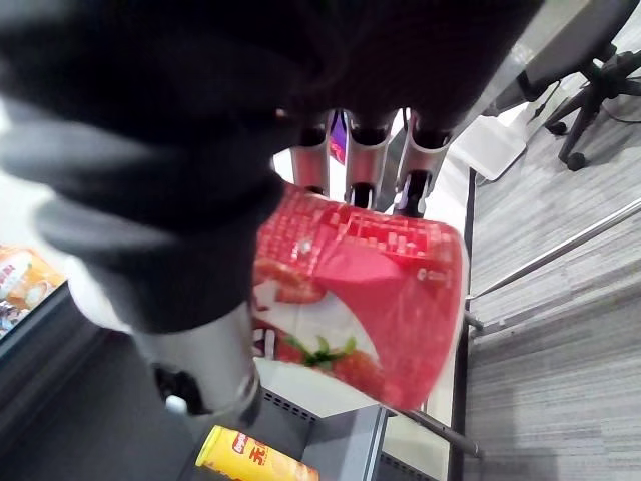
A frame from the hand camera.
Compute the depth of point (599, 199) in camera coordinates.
921 millimeters
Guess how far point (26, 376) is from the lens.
367 millimeters
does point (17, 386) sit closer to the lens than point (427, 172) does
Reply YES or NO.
NO
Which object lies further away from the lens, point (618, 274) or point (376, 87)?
point (618, 274)
